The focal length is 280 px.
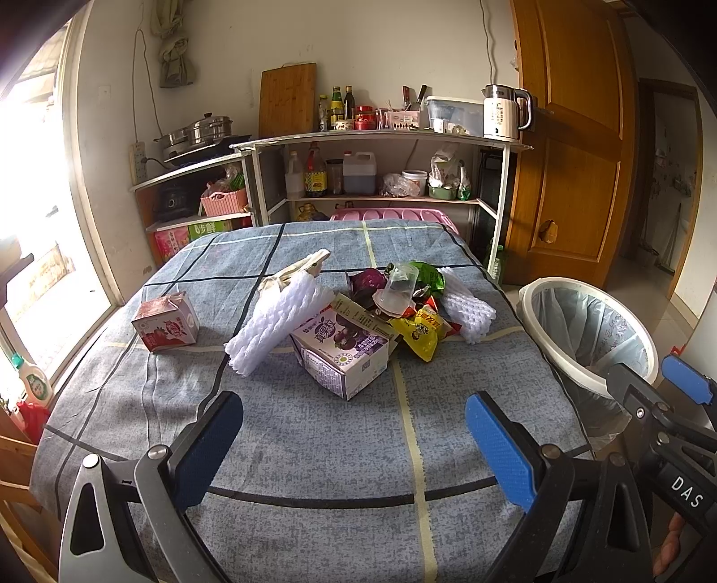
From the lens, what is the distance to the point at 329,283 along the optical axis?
36.6cm

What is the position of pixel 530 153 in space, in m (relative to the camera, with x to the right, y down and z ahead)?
(0.783, -0.715, 0.889)

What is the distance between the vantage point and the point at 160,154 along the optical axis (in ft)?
3.480

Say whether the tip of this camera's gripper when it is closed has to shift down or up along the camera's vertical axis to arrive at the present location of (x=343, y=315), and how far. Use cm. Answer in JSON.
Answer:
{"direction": "up", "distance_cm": 3.4}

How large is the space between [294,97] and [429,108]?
67.8cm

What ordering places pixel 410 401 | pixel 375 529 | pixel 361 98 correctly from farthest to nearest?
1. pixel 361 98
2. pixel 410 401
3. pixel 375 529

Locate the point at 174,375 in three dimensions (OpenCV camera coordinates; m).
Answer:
(-0.191, 0.065, 0.241)

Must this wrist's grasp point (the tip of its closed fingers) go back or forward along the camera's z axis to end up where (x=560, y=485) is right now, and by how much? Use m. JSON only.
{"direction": "back", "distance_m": 0.084}

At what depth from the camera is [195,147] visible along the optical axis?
91.9 cm

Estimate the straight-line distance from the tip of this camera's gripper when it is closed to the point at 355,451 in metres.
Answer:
0.078

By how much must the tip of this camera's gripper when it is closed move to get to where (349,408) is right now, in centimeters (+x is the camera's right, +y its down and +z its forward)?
(-0.5, 4.1, 8.3)

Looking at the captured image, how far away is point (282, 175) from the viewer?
1.256 meters

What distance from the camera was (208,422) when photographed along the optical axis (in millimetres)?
81

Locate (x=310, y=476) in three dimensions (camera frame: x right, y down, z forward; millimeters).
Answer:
(-30, 110, 161)

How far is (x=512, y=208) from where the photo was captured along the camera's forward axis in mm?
1081

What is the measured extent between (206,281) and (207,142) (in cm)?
95.5

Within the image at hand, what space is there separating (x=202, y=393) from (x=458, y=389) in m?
0.230

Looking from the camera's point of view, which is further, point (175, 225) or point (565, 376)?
point (175, 225)

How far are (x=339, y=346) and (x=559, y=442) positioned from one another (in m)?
0.204

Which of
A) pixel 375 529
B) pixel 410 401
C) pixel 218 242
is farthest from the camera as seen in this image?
pixel 218 242

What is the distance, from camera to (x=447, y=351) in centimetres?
25.5

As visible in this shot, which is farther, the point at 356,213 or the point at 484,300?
the point at 356,213

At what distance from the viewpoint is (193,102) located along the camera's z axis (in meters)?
1.065

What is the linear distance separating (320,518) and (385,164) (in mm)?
1472

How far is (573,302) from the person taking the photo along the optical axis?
0.362 meters

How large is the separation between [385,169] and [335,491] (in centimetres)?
144.7

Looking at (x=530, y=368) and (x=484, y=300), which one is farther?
(x=484, y=300)
